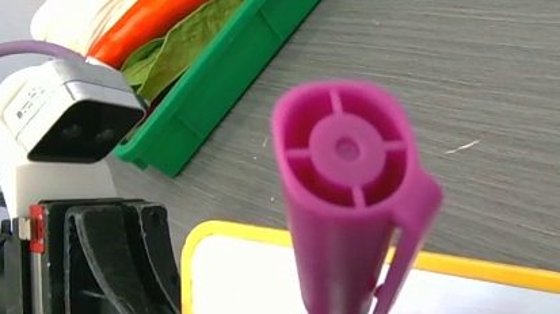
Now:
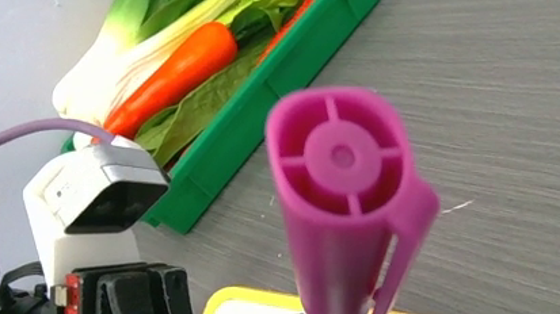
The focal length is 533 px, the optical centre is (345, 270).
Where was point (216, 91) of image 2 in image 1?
[205, 22]
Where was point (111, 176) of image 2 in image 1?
[76, 94]
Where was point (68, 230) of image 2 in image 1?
[31, 157]
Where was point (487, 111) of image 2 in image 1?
[498, 44]
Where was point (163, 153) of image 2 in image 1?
[149, 89]
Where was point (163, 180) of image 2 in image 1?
[138, 104]
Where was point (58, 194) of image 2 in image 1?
[19, 114]
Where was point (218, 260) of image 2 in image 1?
[209, 204]
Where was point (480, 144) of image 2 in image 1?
[489, 79]
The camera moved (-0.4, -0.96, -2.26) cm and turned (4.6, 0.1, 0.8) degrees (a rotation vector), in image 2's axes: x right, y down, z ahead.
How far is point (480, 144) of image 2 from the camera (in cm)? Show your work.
In image 1: (489, 79)
Lens distortion: small
With the camera's turn undone = (489, 79) rotated by (-4.6, -0.1, -0.8) degrees = (482, 124)
Disparity in y = 124 - 144 = -20 px
Pixels from centre = 124 - 270 = -146 px
Depth = (focal length × move down - pixels from centre × move ahead) / disparity = (533 × (-0.96) - (-146) × (-2.26)) / (-20) = (-511.68 - 329.96) / (-20) = -841.64 / (-20) = 42.1 cm
